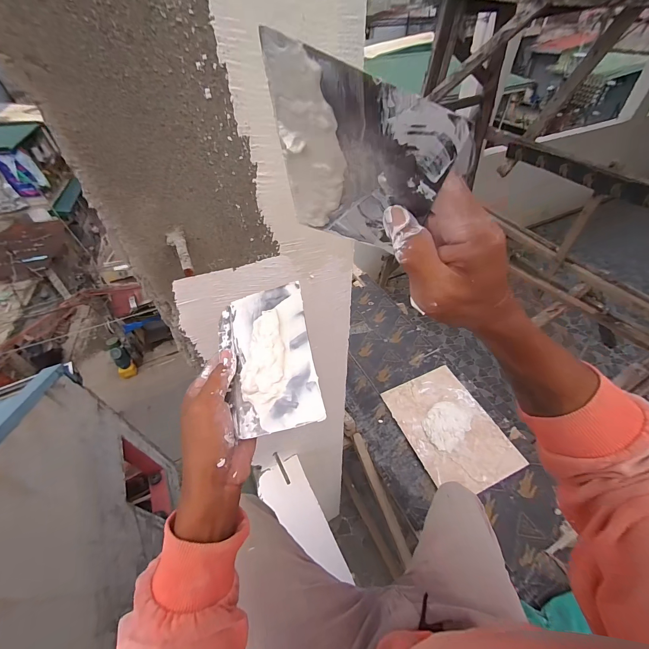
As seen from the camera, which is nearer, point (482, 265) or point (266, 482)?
point (482, 265)

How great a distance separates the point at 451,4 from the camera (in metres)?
1.51

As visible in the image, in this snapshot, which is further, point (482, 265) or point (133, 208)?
point (133, 208)

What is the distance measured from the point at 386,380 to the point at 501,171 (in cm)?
192.2

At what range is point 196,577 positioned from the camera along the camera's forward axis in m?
0.24

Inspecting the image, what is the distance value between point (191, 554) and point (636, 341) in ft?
9.30

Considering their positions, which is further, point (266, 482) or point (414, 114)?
point (266, 482)

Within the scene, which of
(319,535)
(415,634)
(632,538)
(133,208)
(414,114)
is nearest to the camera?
(414,114)

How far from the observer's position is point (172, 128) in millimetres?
272

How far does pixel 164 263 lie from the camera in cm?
34.5

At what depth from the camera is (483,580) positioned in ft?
1.76

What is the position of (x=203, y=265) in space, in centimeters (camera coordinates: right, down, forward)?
(-14.9, -7.2, 37.2)

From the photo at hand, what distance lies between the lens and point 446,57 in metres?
1.66

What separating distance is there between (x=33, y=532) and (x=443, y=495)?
82.61 inches

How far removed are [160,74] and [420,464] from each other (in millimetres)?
1315

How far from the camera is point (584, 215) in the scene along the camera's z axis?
6.528 ft

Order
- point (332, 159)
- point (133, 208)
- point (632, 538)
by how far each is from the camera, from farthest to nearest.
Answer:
point (133, 208)
point (632, 538)
point (332, 159)

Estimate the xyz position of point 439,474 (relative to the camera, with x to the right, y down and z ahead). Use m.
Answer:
(0.442, 0.579, 1.166)

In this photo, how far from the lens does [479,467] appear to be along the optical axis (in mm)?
1175

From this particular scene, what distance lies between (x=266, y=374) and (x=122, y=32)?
0.929 ft

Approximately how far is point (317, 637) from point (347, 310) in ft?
1.62

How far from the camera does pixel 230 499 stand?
0.862ft

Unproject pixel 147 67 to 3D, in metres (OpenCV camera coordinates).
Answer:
(-0.141, -0.204, 0.241)
